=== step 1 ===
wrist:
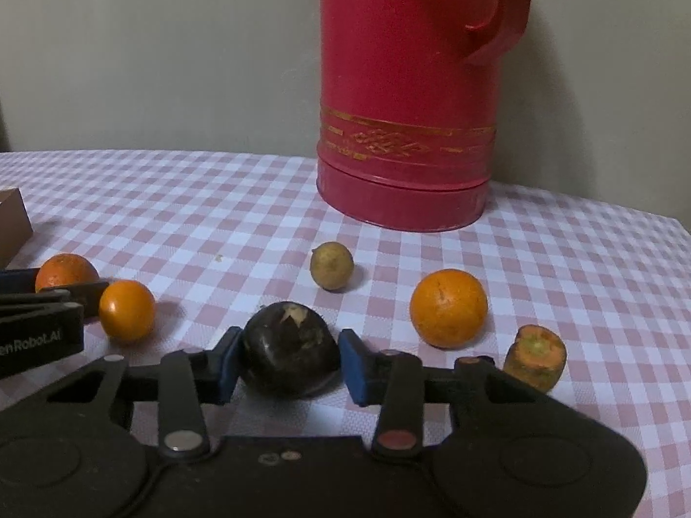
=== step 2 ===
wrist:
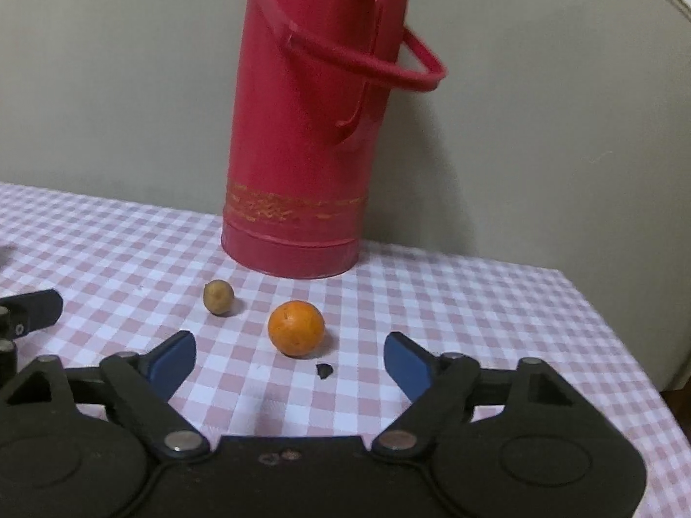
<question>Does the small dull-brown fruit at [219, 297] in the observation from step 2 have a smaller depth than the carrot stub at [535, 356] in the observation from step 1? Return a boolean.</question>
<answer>False</answer>
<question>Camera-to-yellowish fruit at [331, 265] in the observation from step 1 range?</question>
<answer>19.4 centimeters</answer>
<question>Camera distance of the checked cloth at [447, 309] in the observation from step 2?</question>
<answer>32.6 centimeters</answer>
